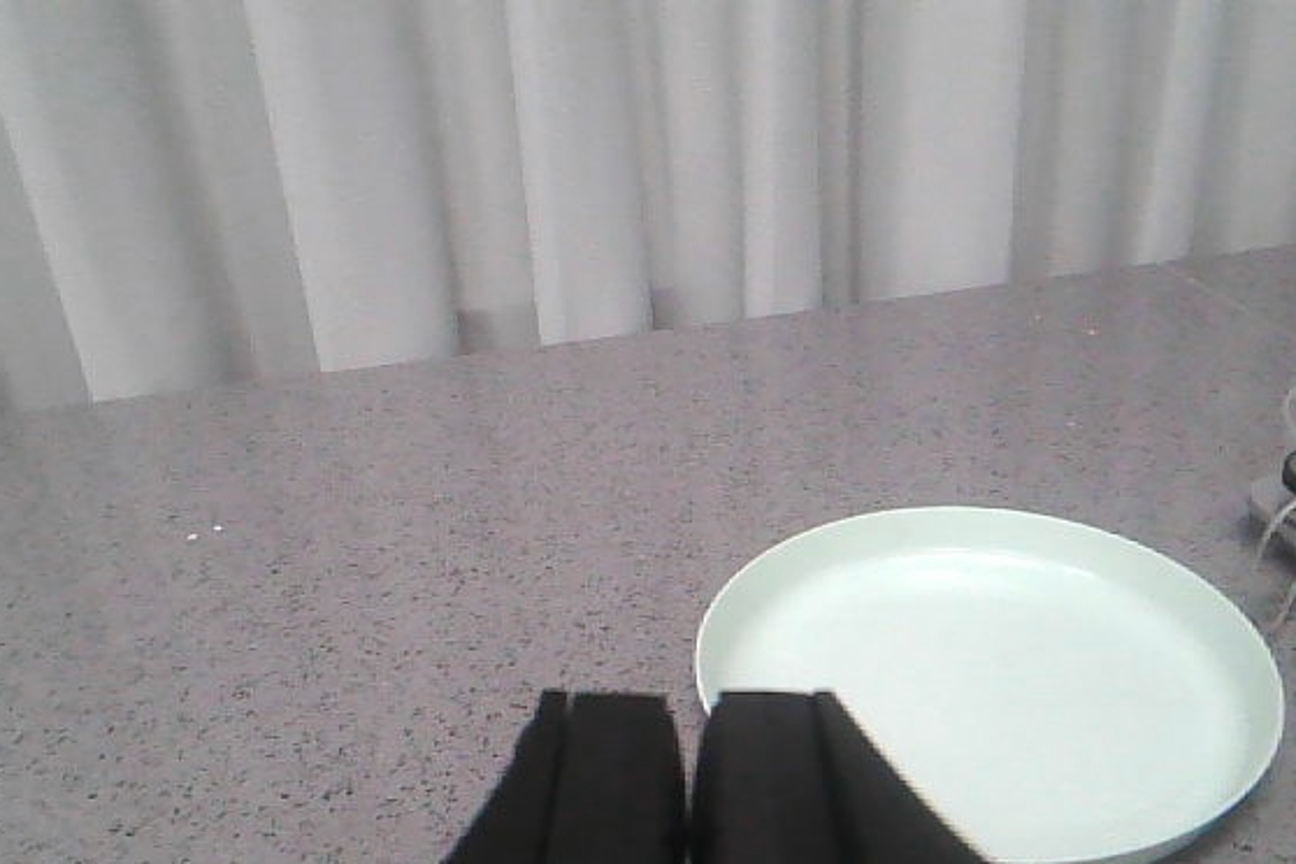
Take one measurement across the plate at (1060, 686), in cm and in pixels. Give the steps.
True size ≈ 18.0 cm
Edge pixels: (779, 544), (1237, 801)
Apparent size = √((1237 - 779)² + (801 - 544)²) = 525 px
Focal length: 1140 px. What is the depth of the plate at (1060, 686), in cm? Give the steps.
Distance from the camera = focal length × true size / apparent size = 1140 × 18.0 / 525 = 39.1 cm
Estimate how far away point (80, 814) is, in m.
0.37
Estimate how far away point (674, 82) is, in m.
0.67
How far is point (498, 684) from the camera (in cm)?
41.0
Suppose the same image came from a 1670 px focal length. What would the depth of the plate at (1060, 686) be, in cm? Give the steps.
Distance from the camera = focal length × true size / apparent size = 1670 × 18.0 / 525 = 57.3 cm
